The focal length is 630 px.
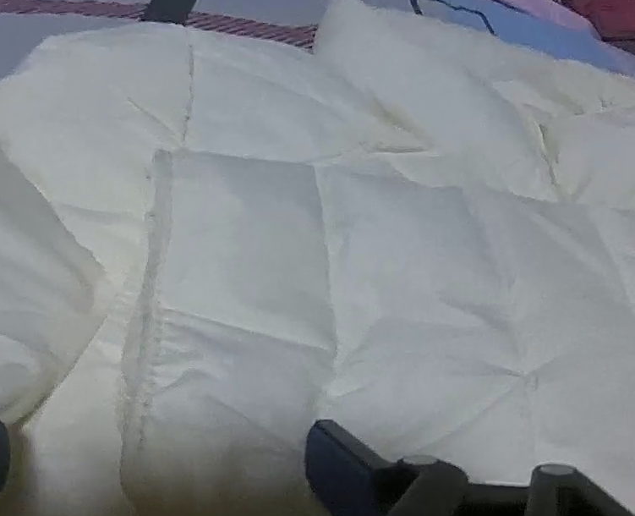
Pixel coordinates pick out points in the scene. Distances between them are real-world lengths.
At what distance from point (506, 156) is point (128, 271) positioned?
0.601 ft

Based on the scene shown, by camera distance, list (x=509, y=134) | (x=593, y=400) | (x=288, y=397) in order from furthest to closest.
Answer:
(x=509, y=134) > (x=593, y=400) > (x=288, y=397)

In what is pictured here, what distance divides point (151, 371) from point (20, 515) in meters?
0.055

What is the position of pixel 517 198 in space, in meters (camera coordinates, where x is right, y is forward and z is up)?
(0.090, 0.270, 0.026)

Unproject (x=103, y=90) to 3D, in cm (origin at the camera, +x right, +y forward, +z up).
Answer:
(-8.2, 23.4, 6.7)

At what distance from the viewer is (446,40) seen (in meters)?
0.320

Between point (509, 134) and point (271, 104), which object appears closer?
point (271, 104)

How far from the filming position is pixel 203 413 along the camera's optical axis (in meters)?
0.165

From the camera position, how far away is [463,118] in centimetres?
28.7

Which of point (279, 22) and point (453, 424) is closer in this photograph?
point (453, 424)

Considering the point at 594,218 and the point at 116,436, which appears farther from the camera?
the point at 594,218

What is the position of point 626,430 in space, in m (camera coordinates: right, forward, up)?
(0.114, 0.201, -0.058)

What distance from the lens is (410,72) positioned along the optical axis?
291mm

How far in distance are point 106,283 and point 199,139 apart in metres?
0.076

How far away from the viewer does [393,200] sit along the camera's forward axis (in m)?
0.246

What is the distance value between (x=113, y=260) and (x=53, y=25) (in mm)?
206

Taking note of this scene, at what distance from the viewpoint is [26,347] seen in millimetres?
157

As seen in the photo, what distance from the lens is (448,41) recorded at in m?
0.321

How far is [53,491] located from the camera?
0.138 m

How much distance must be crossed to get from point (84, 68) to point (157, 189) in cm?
6.9

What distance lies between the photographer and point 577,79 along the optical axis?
1.099ft

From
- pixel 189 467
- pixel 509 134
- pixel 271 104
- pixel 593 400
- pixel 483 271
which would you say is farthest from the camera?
pixel 509 134

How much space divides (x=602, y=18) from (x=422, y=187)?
1.180 m
